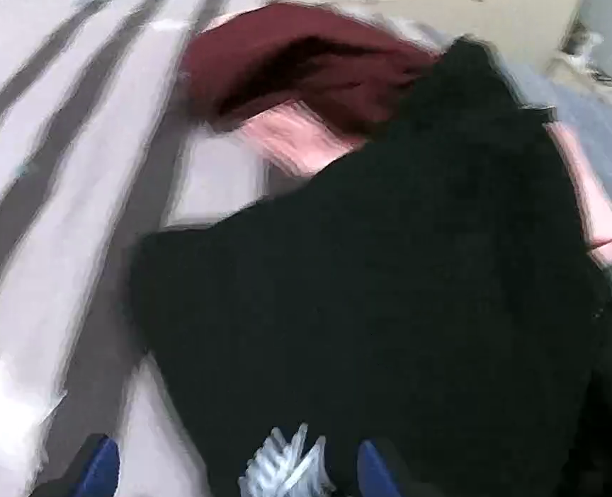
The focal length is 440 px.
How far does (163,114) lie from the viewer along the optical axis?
382 millimetres

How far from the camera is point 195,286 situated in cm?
23.3

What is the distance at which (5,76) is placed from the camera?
1.339ft

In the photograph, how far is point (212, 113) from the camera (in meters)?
0.375

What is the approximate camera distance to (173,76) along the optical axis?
0.438 metres

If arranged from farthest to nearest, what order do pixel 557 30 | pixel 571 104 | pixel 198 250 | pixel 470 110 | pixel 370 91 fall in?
pixel 557 30, pixel 571 104, pixel 370 91, pixel 470 110, pixel 198 250

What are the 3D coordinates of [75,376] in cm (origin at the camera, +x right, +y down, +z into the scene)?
(-11.9, 6.4, 19.6)

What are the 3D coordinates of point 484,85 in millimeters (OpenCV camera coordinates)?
(139, -129, 300)

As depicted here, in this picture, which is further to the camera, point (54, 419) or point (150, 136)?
point (150, 136)

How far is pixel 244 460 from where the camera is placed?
0.174 meters

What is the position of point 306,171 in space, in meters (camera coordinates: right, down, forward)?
(0.001, -0.064, 0.357)

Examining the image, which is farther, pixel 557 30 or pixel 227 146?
pixel 557 30

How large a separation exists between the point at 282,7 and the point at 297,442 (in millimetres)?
466

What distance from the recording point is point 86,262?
0.248 meters

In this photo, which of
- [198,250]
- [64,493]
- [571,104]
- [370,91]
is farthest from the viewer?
[571,104]

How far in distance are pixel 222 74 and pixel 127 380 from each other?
27.3 centimetres

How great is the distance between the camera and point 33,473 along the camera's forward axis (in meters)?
0.154

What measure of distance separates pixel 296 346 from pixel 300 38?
0.870ft

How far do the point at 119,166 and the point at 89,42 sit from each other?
12.14 inches

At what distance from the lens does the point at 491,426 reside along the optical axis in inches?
6.76

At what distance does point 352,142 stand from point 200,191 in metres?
0.134

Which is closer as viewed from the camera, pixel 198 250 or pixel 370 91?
pixel 198 250

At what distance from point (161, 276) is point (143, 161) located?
132mm
